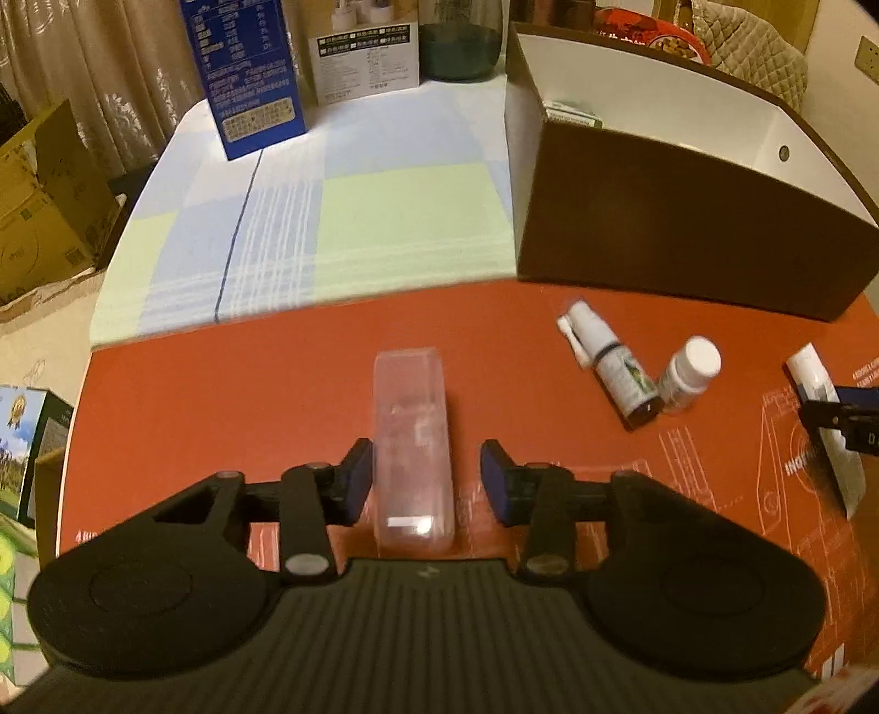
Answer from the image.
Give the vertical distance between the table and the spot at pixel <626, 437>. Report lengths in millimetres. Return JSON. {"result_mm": 0}
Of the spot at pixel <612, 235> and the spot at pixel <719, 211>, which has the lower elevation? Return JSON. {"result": "spot at pixel <612, 235>"}
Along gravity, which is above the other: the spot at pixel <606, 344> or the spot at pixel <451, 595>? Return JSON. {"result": "spot at pixel <451, 595>"}
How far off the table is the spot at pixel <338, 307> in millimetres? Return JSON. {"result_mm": 0}
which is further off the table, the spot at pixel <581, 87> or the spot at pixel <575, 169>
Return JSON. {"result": "spot at pixel <575, 169>"}
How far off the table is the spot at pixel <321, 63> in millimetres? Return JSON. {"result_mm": 72}
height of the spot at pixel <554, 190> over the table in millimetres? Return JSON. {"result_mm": 79}
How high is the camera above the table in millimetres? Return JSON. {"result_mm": 207}
